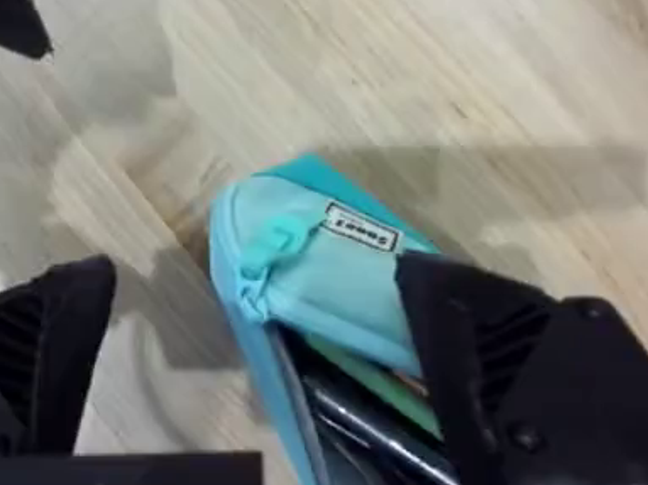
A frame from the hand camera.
[INFO] deeper object, the surface at <579, 97> vs the surface at <230, 245>: The surface at <579, 97>
[INFO] estimated depth of the surface at <520, 195>: 11.8in
[INFO] depth at the surface at <124, 178>: 12.1in
[INFO] the surface at <173, 136> depth (from camera): 12.0in
[INFO] the surface at <427, 441> z-depth: 10.7in
